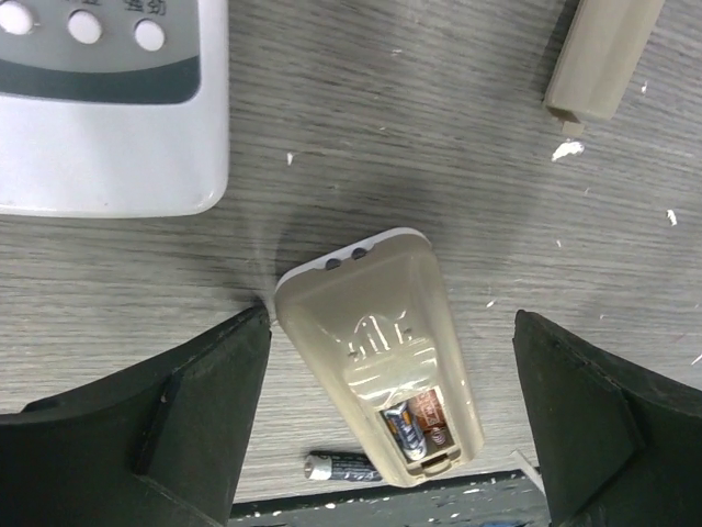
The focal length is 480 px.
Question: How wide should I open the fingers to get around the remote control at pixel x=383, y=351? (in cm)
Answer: roughly 4.4 cm

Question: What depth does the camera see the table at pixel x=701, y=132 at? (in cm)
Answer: roughly 15.6 cm

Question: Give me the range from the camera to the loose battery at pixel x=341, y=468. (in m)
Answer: roughly 0.208 m

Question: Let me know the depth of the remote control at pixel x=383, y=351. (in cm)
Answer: roughly 14.0 cm

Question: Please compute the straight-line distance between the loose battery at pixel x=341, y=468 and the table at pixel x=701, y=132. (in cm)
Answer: roughly 19.1 cm

